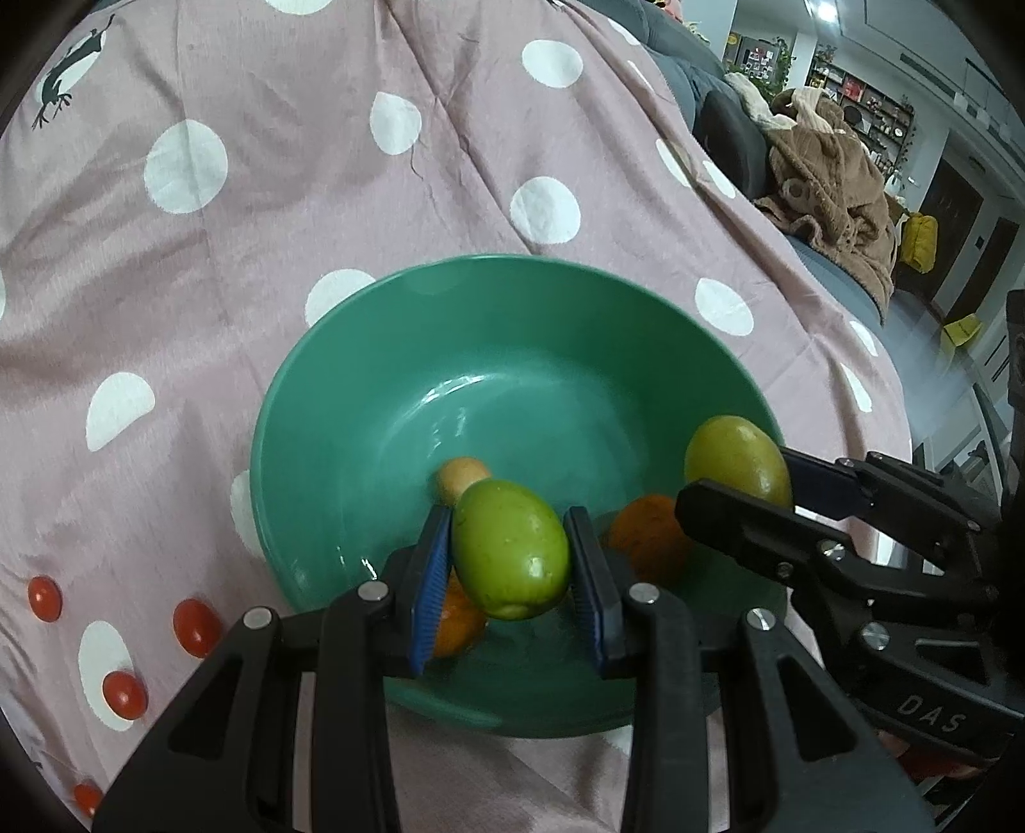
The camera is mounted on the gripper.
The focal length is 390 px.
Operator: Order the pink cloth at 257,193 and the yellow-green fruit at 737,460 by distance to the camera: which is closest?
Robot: Closer: the yellow-green fruit
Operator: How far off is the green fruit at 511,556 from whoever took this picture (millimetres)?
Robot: Around 93 mm.
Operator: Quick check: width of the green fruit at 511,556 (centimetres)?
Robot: The green fruit at 511,556: about 3.1 cm.
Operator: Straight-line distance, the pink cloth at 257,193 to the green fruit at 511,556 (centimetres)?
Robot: The distance is about 30.8 cm.
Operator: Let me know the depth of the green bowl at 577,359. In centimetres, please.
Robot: The depth is 23.4 cm.
